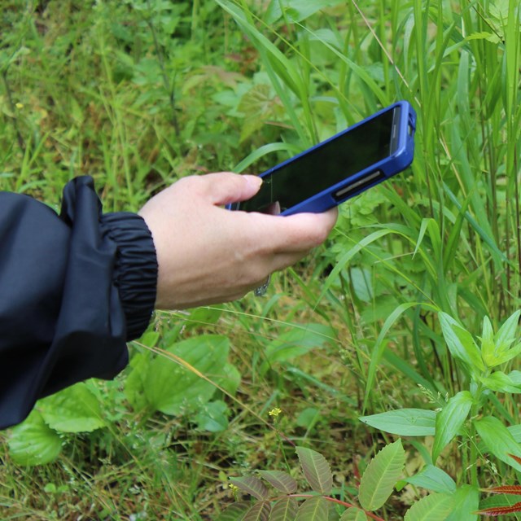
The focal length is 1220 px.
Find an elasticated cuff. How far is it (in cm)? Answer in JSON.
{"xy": [133, 269], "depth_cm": 81.3}
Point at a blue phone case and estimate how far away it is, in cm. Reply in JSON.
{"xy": [364, 174], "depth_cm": 82.6}
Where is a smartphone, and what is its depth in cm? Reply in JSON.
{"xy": [339, 164], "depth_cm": 87.8}
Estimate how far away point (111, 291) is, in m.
0.798
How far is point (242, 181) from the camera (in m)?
0.898
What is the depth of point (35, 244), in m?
0.784
